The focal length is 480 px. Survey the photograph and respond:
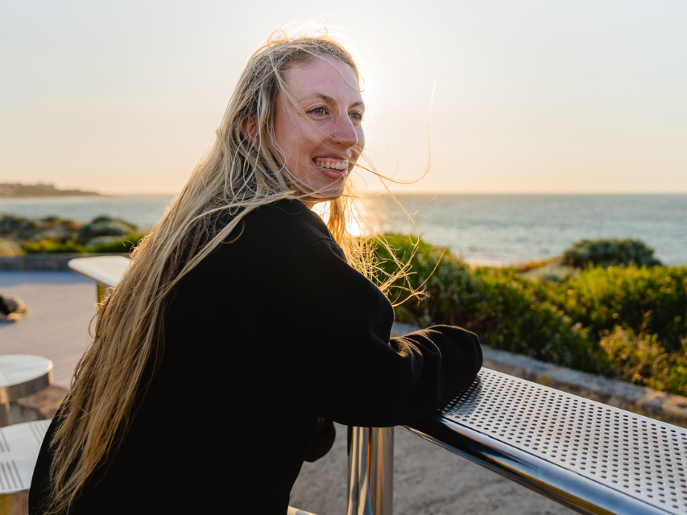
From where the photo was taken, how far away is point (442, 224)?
57.7 meters

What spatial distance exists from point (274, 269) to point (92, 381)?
0.66 metres

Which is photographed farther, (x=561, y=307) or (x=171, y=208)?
(x=561, y=307)

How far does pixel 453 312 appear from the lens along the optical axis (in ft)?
14.6

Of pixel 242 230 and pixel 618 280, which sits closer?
pixel 242 230

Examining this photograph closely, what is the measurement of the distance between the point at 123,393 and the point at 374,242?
5.11 feet

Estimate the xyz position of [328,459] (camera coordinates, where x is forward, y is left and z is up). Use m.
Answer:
(3.13, 0.10, -1.32)

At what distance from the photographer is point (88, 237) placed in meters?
19.8

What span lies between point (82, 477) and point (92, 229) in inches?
843

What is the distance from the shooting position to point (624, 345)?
3739mm

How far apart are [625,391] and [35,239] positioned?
936 inches

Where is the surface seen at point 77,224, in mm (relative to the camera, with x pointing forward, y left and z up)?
(29299, 15972, 2019)

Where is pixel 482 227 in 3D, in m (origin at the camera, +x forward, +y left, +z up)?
(53.09, -15.39, 3.37)

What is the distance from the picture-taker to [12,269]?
34.1ft

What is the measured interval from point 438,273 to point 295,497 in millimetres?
2658

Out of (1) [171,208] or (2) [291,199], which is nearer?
(2) [291,199]

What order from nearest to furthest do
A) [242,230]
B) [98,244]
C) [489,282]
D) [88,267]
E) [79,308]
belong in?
[242,230]
[88,267]
[489,282]
[79,308]
[98,244]

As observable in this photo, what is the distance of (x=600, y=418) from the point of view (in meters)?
0.89

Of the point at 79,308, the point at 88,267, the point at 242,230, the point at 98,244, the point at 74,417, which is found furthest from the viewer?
the point at 98,244

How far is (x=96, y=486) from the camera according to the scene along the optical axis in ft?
3.61

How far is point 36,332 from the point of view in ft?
19.2

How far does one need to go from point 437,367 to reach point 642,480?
1.34ft

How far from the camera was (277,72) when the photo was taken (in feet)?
4.28
